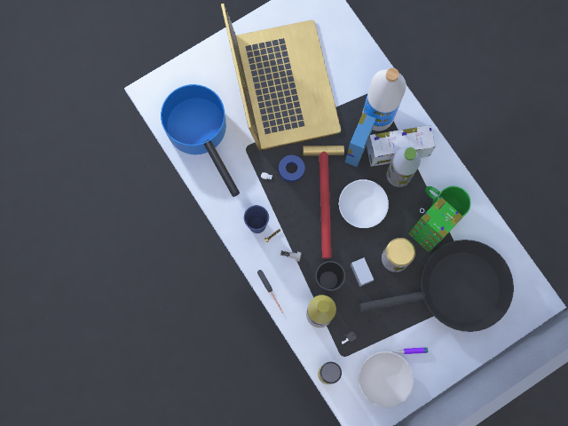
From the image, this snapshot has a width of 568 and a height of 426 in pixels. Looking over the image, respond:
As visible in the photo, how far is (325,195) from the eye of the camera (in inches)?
89.10

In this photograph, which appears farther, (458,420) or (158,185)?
(158,185)

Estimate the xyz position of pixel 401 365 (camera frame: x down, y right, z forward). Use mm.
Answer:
(391, 302, 2180)

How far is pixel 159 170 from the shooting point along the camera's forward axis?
9.809 ft

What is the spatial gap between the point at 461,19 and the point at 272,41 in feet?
3.406

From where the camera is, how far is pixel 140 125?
3.025 m

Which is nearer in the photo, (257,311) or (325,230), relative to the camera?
(325,230)

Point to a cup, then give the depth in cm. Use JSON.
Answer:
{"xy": [256, 218], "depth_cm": 227.1}

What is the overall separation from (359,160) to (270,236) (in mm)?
321

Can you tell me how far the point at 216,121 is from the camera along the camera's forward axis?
2.329 m

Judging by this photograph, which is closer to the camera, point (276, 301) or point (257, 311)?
point (276, 301)

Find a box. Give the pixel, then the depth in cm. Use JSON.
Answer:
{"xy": [398, 140], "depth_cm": 222.4}

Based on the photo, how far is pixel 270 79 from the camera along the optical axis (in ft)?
7.695

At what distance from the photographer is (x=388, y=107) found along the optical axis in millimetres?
2142

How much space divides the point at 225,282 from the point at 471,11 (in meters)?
1.344

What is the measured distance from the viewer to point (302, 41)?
237.0 cm

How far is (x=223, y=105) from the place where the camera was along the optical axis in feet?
7.358

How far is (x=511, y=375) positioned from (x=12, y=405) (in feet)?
5.760

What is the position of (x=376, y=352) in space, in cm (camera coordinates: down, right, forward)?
(35.8, 23.8, 217.1)
